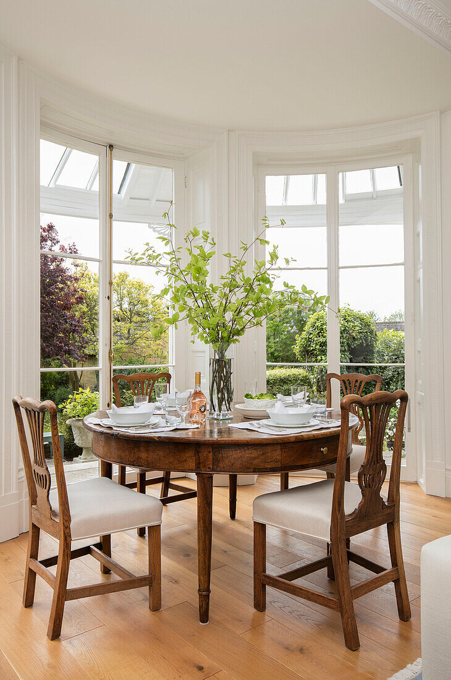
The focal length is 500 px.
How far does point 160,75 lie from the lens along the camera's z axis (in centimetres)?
334

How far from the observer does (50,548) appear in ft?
9.45

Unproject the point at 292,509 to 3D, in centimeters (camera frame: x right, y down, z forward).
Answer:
(27, 69, 204)

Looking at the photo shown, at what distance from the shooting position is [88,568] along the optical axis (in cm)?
259

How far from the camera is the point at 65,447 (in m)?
3.73

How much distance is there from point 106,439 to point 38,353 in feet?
4.29

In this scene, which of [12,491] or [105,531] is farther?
[12,491]

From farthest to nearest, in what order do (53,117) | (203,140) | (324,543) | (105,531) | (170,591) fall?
(203,140)
(53,117)
(324,543)
(170,591)
(105,531)

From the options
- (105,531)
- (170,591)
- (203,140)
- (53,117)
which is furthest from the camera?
(203,140)

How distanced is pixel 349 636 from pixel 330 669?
150 mm

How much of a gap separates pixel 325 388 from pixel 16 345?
2.56 metres

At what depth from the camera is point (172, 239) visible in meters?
4.41

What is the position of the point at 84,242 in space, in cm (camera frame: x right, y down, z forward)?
(-108, -75, 386)

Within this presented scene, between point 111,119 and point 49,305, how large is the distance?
4.88 ft

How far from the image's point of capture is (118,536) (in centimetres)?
309

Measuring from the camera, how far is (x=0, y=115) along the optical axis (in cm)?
302

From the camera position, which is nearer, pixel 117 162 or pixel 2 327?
pixel 2 327

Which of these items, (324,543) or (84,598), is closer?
(84,598)

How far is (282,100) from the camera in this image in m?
3.71

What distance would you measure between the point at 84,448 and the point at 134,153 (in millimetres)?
2437

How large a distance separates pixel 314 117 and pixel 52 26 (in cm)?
205

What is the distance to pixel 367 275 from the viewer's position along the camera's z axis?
440 cm

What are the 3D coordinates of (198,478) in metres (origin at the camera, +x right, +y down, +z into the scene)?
(-0.12, 0.58, 2.11)
